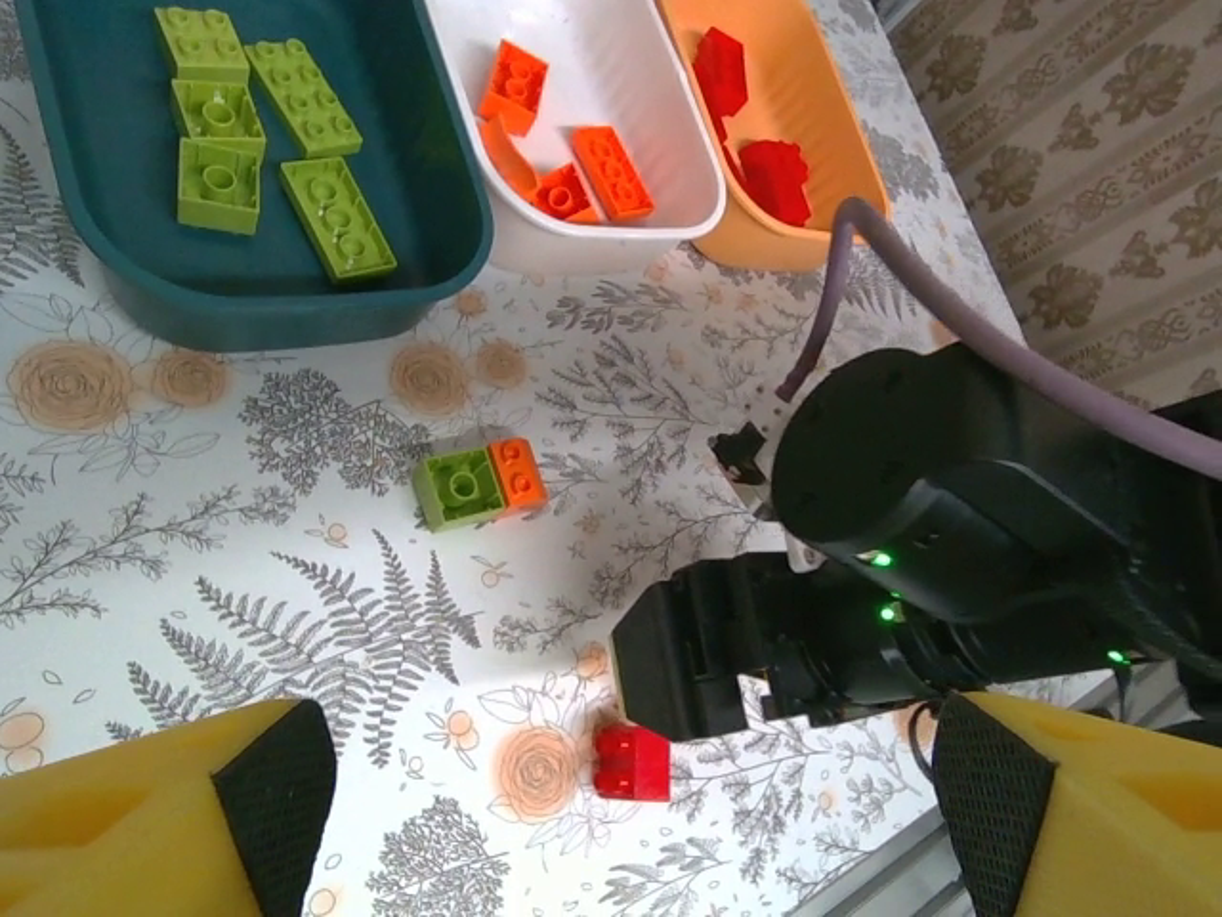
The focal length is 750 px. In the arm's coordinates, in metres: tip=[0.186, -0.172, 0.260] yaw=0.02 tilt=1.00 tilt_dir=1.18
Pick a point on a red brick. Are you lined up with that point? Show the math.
Red brick: at (631, 763)
Going straight down, the gripper lands at: (298, 777)
Error right in the image ≈ 0.133 m
Error up in the image ≈ 0.005 m
Image right, in the arm's axes = (cos(yaw), sin(yaw)) = (cos(0.02), sin(0.02)) = (1.000, 0.020)
Image up, in the arm's axes = (-sin(yaw), cos(yaw)) = (-0.020, 1.000)
Move = error right × image right + error up × image up = 0.133 × (1.000, 0.020) + 0.005 × (-0.020, 1.000) = (0.133, 0.008) m
New position = tip + move = (0.186, -0.172) + (0.133, 0.008) = (0.319, -0.164) m
Length of the move = √(0.133² + 0.008²) = 0.133 m
Lined up (within 0.02 m)? 0.133 ≥ 0.02, so no
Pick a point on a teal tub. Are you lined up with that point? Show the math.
Teal tub: at (115, 268)
Going straight down, the gripper lands at: (298, 777)
Error right in the image ≈ -0.096 m
Error up in the image ≈ 0.160 m
Image right, in the arm's axes = (cos(yaw), sin(yaw)) = (cos(0.02), sin(0.02)) = (1.000, 0.020)
Image up, in the arm's axes = (-sin(yaw), cos(yaw)) = (-0.020, 1.000)
Move = error right × image right + error up × image up = -0.096 × (1.000, 0.020) + 0.160 × (-0.020, 1.000) = (-0.099, 0.158) m
New position = tip + move = (0.186, -0.172) + (-0.099, 0.158) = (0.087, -0.014) m
Length of the move = √((-0.099)² + 0.158²) = 0.186 m
Lined up (within 0.02 m)? 0.186 ≥ 0.02, so no
